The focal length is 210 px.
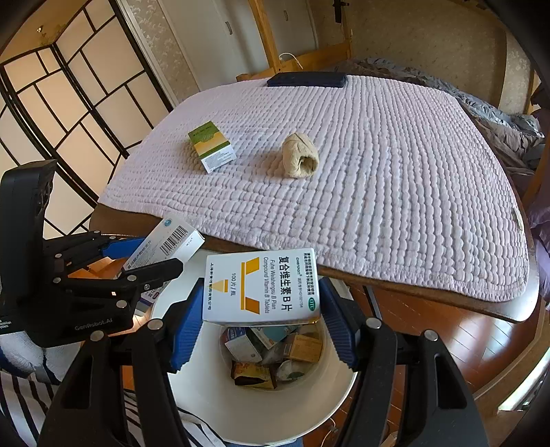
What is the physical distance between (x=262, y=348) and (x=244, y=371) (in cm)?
6.7

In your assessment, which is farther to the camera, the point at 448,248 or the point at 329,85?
the point at 329,85

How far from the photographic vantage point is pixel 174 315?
83 mm

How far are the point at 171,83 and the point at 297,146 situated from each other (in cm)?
147.6

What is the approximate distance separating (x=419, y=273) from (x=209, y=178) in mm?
252

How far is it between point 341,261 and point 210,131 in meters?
0.24

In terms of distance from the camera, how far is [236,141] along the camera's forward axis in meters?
0.29

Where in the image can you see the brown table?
(495, 306)

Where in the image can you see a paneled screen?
(68, 113)

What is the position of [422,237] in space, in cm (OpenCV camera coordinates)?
(14.1, 0.4, 15.4)

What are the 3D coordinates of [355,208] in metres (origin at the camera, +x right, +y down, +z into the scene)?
(0.084, -0.024, 0.187)

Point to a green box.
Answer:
(212, 146)

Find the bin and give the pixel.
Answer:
(330,392)

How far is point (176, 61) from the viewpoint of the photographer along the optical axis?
99.6 cm

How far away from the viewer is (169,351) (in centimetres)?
6.6

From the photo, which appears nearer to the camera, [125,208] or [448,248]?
[448,248]

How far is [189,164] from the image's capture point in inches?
11.26

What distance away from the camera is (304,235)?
0.19m

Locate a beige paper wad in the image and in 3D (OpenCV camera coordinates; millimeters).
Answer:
[299, 156], at (33, -77, 202)

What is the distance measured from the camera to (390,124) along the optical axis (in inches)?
9.52

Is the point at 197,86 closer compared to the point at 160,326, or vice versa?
the point at 160,326

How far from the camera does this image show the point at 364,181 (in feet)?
0.66
